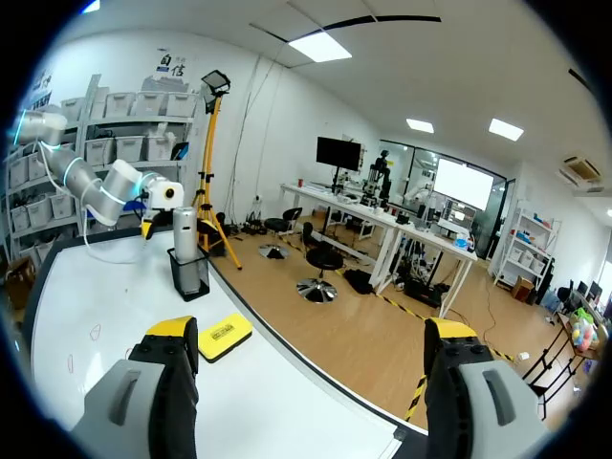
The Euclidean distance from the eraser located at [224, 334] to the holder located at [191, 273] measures fifteen centimetres.
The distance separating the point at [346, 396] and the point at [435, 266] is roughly two hundred seventeen centimetres.
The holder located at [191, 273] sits thirty-six centimetres from the camera.
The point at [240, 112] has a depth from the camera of two hundred twenty-eight centimetres.
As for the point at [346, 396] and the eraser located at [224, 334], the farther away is the eraser located at [224, 334].
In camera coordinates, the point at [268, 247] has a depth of two hundred forty-four centimetres.
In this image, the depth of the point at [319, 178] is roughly three hundred ninety-nine centimetres.
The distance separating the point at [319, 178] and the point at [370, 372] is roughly three hundred fifty-nine centimetres.
